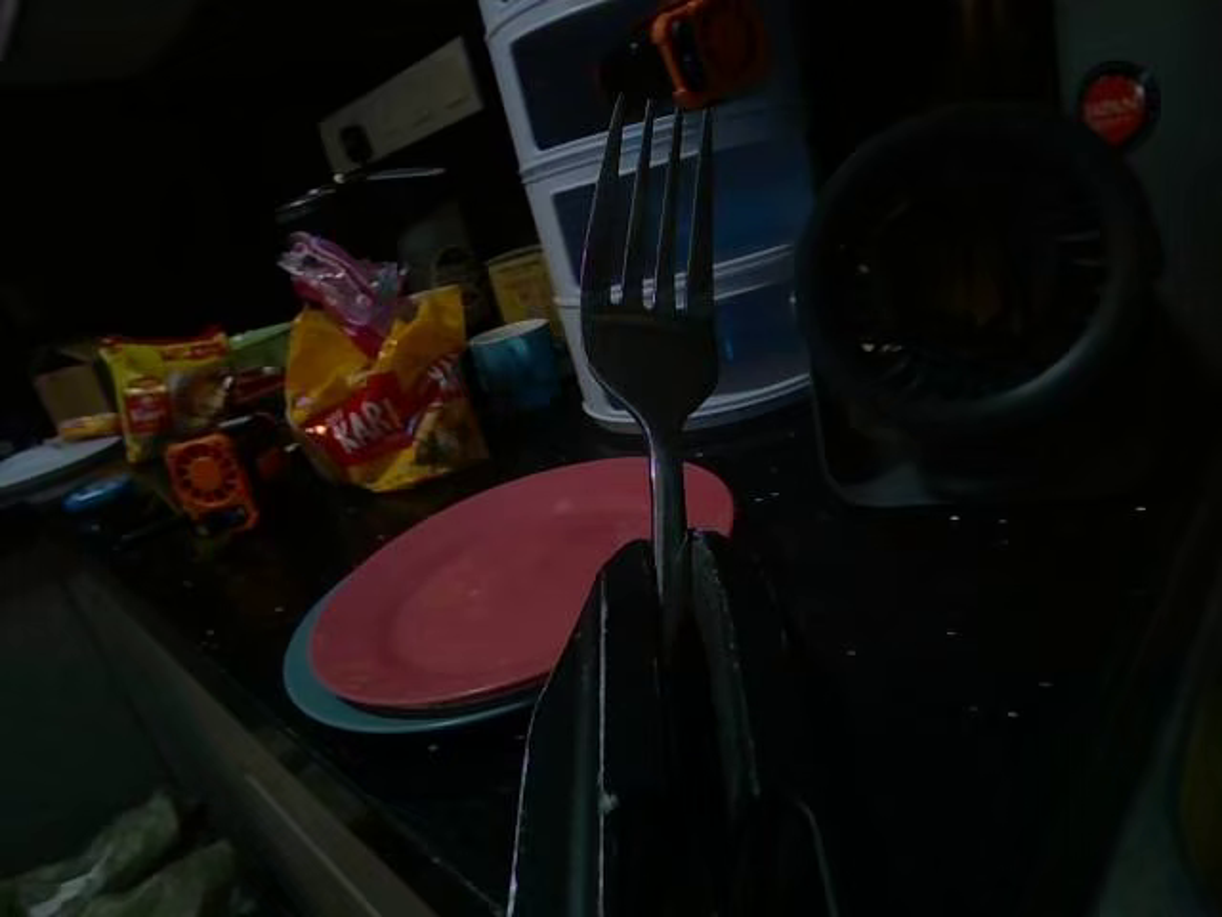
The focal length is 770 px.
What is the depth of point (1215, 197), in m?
0.397
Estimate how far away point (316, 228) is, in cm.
65.4
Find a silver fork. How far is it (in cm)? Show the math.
Location: (652, 352)
Opposite edges: (588, 360), (716, 357)
Apparent span = sqrt((716 - 588)^2 + (360 - 357)^2) = 128 px
Real span: about 2.2 cm
Depth = focal length * real span / apparent span = 770 * 2.2 / 128 = 13.2 cm
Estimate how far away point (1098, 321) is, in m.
0.334
